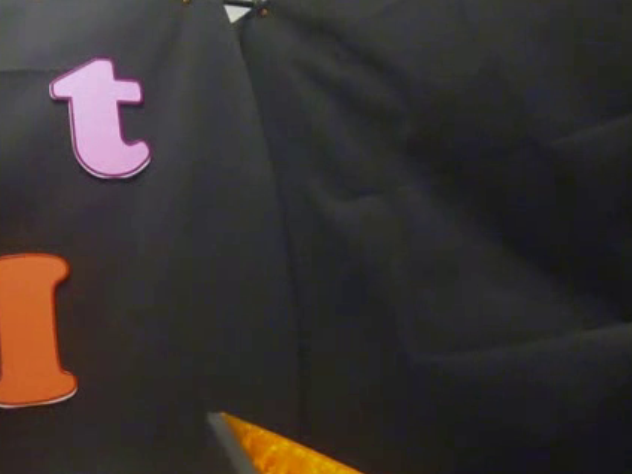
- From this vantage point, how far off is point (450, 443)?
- approx. 814 millimetres
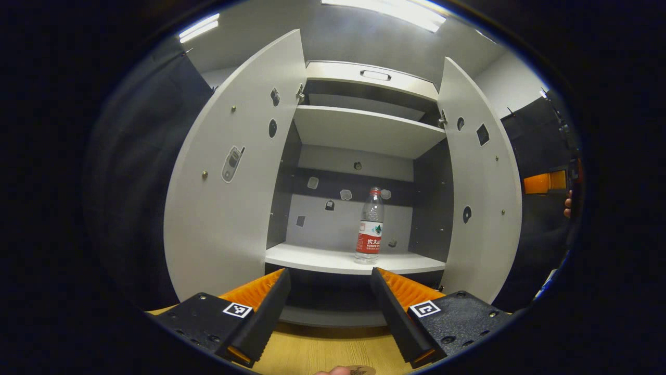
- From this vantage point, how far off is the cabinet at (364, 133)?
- approx. 514 millimetres
